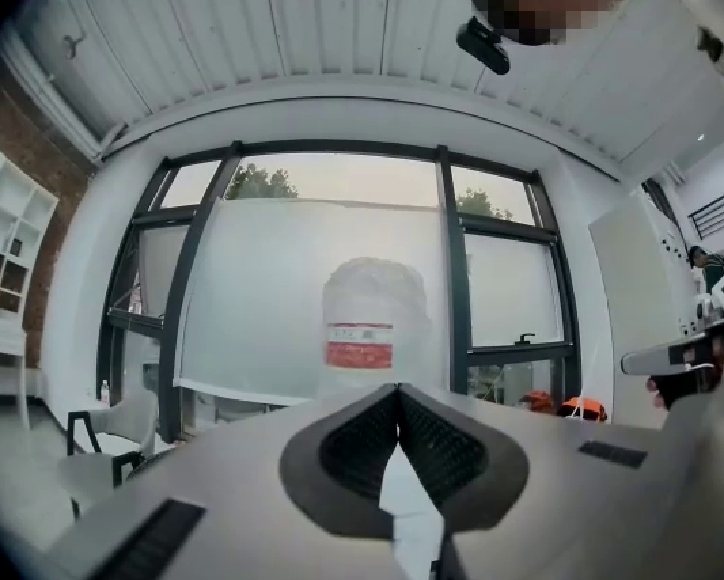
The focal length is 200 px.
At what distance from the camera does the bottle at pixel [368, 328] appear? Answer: 17.3 inches
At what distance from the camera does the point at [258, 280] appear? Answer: 46.0 inches
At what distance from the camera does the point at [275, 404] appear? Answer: 39.4 inches
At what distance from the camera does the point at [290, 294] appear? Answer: 44.9 inches
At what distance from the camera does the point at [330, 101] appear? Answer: 44.1 inches
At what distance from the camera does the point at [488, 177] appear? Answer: 54.1 inches
